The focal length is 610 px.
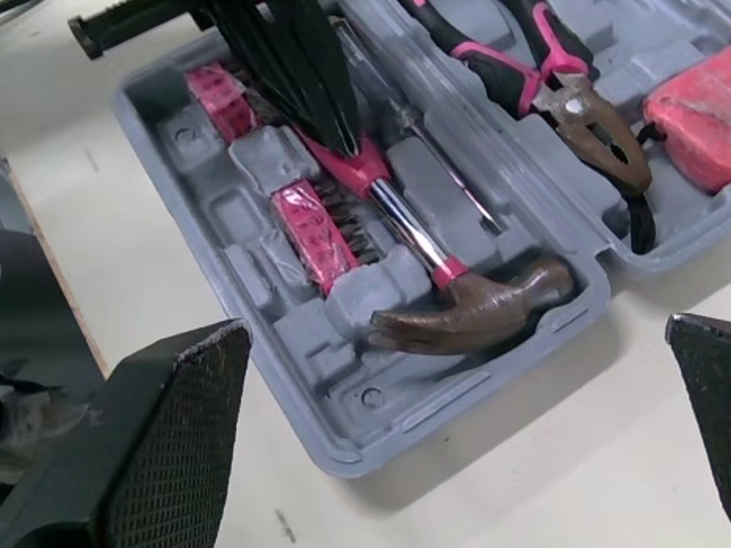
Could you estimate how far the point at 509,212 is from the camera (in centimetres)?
22.5

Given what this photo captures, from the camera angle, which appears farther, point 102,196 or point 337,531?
point 102,196

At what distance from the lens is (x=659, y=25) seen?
0.264 metres

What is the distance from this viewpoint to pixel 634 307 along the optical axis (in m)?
0.218

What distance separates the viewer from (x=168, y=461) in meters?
0.069

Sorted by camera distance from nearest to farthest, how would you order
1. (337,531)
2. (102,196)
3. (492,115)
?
(337,531) → (492,115) → (102,196)

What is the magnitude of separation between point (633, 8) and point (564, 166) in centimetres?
10.3

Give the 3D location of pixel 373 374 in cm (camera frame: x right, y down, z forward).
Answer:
(0.3, 3.6, 21.5)

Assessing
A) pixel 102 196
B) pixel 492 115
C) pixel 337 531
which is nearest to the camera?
pixel 337 531

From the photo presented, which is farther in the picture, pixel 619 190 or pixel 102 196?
pixel 102 196

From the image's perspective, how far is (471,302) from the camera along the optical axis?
0.670 feet

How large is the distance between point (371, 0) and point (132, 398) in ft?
0.804

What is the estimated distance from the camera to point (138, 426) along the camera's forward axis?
0.213 ft

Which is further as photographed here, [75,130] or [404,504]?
[75,130]

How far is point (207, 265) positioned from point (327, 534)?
0.330ft

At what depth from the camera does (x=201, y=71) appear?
269 millimetres

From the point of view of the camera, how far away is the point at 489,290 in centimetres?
20.6

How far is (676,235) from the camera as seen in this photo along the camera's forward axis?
0.685 ft

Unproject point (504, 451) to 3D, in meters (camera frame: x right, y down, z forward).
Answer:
(0.047, 0.060, 0.203)

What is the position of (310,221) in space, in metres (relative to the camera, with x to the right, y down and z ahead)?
(-0.020, -0.019, 0.227)

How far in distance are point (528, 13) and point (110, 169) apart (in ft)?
0.717

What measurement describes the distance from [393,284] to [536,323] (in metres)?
0.050

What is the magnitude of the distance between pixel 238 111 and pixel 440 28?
0.305 ft
